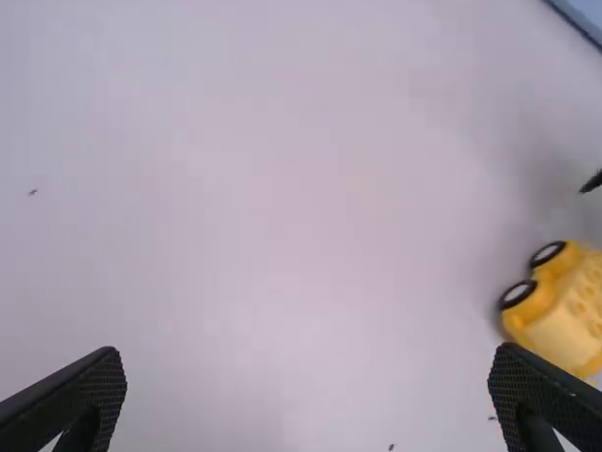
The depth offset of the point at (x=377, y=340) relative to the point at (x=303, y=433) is 32 millimetres.
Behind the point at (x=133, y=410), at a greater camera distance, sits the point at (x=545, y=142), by 174 millimetres.
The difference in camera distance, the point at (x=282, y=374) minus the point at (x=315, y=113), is -85 millimetres.
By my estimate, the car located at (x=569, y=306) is 221 millimetres from the camera.
